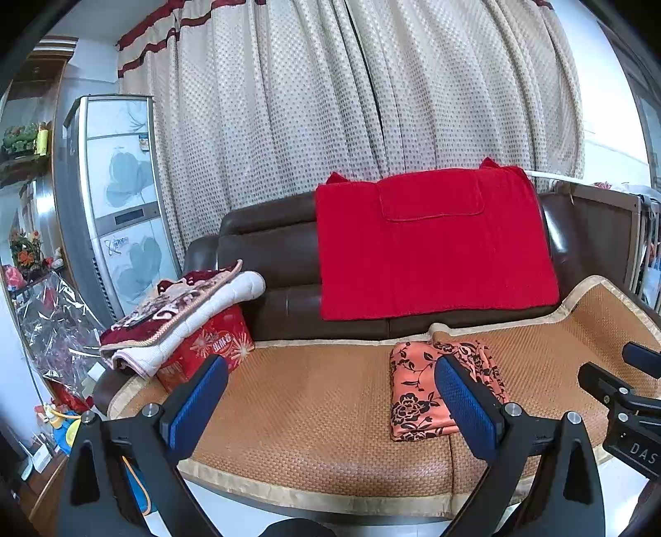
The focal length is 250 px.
less depth (the spot at x=524, y=230 vs the spot at x=413, y=345): the spot at x=413, y=345
the spot at x=268, y=428 observed depth: 49.7cm
depth difference (the spot at x=195, y=216 farther than the spot at x=345, y=244): 37.1cm
the spot at x=217, y=289 observed depth: 69.3cm
true distance the spot at x=195, y=216 to the spot at x=413, y=345: 129.8cm
the spot at x=219, y=79 depth value: 91.2cm
